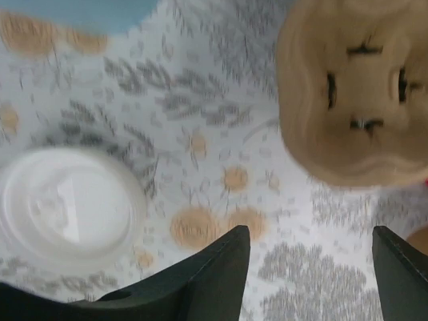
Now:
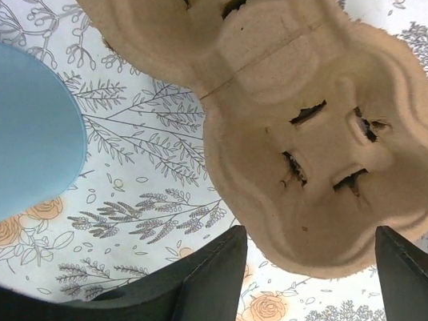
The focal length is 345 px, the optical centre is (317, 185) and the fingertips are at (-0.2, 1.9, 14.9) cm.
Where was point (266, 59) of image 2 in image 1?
out of view
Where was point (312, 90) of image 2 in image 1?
[386, 26]
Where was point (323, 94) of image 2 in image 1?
[386, 39]
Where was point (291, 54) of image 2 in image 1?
out of view
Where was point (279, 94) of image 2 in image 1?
[368, 7]
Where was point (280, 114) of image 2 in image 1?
[349, 34]
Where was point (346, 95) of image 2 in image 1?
[400, 52]
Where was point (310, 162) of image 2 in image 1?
[344, 91]
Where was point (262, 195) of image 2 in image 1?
[308, 84]
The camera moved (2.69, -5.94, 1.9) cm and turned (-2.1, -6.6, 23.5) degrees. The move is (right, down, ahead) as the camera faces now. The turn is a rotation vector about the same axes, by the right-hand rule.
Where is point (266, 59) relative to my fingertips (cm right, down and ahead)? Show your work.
Match in image 1: out of view, so can't triangulate
Depth by eye ≈ 14.2 cm
Right of the camera = (x − centre x) × depth ÷ focal length = (266 − 317) × 14.2 ÷ 345 = -2.1 cm
Down from the camera = (y − centre y) × depth ÷ focal length = (59 − 185) × 14.2 ÷ 345 = -5.2 cm
Offset = (right, down, depth) − fingertips = (-2.1, -5.2, 14.2) − (-0.2, 1.9, 14.9) = (-1.9, -7.1, -0.7) cm
Between the fingers? no
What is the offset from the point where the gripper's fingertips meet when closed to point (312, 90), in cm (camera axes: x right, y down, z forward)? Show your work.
Match in image 1: (386, 26)
Lens distortion: small
Corrected for the turn = (386, 26) rotated by (2.1, 6.6, -23.5) degrees = (354, -16)
Shift in y = -16 − 90 = -106 px
Pixels from centre = -16 − 185 = -201 px
Depth = (focal length × move down − pixels from centre × move ahead) ÷ shift = (345 × (-5.94) − (-201) × 1.9) ÷ (-106) = (-2049.3 − (-381.9)) ÷ (-106) = -1667.4 ÷ (-106) = 15.7 cm
Right of the camera = (x − centre x) × depth ÷ focal length = (312 − 317) × 15.7 ÷ 345 = -0.2 cm
Down from the camera = (y − centre y) × depth ÷ focal length = (90 − 185) × 15.7 ÷ 345 = -4.3 cm
Offset = (right, down, depth) − fingertips = (-0.2, -4.3, 15.7) − (-0.2, 1.9, 14.9) = (0.0, -6.2, 0.8) cm
Between the fingers? no
